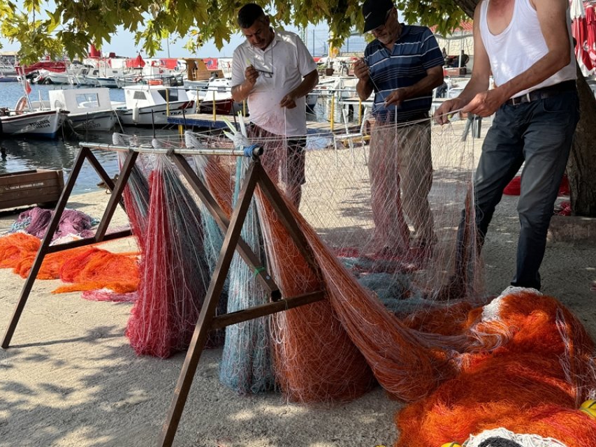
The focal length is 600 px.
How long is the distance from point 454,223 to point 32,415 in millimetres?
2751

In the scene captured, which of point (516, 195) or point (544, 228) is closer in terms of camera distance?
point (544, 228)

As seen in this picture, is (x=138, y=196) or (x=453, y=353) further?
(x=138, y=196)

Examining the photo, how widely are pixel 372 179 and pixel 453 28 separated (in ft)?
13.0

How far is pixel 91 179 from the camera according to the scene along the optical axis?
61.4ft

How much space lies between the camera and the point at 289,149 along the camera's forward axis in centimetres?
387

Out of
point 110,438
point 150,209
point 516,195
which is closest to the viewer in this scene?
point 110,438

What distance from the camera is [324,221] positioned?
4640 millimetres

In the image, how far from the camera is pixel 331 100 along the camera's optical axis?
1588cm

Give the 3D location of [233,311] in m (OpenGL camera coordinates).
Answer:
(-0.33, -0.45, -3.07)

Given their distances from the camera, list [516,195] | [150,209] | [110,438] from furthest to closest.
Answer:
[516,195]
[150,209]
[110,438]

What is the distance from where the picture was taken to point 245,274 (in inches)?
118

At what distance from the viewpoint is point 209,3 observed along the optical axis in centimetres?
577

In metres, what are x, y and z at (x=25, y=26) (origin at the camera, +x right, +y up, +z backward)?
(-2.98, 2.15, -6.46)

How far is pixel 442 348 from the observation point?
10.3 feet

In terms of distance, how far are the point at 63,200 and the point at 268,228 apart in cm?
165

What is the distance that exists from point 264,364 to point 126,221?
4.79 m

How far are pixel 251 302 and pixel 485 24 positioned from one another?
6.90ft

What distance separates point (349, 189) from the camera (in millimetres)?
4322

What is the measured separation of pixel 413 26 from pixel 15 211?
634 cm

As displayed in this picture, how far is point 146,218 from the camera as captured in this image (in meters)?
3.87

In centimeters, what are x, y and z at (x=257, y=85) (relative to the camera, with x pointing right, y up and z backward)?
(-33, 114, -494)

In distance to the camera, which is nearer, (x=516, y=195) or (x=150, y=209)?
(x=150, y=209)
